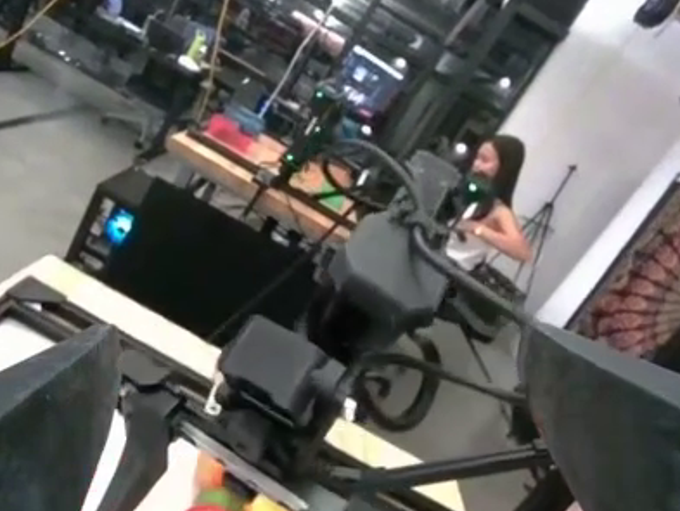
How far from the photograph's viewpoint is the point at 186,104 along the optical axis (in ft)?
14.54

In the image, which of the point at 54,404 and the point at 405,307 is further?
the point at 405,307

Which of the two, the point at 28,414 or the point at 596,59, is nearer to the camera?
the point at 28,414

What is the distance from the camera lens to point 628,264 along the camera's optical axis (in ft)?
11.64

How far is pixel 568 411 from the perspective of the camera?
9.6cm

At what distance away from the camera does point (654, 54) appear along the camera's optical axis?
5.04 meters

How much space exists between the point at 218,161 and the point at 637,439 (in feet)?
6.61

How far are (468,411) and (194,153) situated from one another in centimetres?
254.4

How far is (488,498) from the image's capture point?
2.65 m

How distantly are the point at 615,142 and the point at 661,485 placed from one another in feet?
18.80

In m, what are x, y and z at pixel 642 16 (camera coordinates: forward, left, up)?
(4.798, -2.399, 1.915)

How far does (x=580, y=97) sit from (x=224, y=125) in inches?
156.41

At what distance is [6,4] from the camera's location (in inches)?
158.40

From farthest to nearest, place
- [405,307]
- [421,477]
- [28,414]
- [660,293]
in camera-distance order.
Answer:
[660,293] > [421,477] > [405,307] > [28,414]

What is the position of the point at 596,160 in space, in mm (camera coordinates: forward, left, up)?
(5273, -2240, 844)

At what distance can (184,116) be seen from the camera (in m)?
4.41

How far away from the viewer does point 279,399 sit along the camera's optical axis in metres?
0.26

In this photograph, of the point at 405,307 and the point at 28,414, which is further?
the point at 405,307

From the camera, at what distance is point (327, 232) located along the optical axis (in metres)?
2.05

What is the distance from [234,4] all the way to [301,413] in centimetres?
472.9

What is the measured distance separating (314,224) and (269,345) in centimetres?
178.3

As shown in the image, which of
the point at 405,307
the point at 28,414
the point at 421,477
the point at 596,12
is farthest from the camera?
the point at 596,12

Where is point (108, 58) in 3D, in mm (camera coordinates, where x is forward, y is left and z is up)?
(4440, 1928, 1643)
